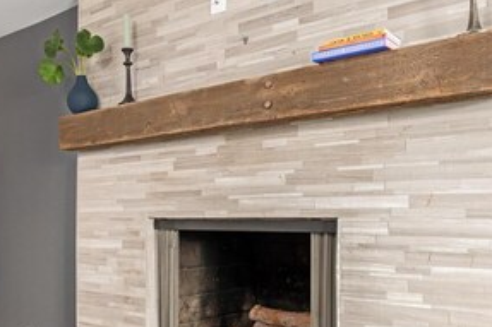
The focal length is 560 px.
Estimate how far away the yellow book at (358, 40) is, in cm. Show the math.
Edges: (319, 45), (399, 42)
Actual size ≈ 23.2 cm
Apparent size = sqrt((399 - 319)^2 + (45 - 42)^2) = 80 px
Depth = focal length * actual size / apparent size = 560 * 23.2 / 80 = 162.4 cm
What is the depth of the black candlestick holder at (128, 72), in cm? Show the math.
Edges: (129, 47), (127, 104)
Actual size ≈ 24.0 cm
Apparent size = sqrt((129 - 127)^2 + (104 - 47)^2) = 57 px
Depth = focal length * actual size / apparent size = 560 * 24.0 / 57 = 235.8 cm
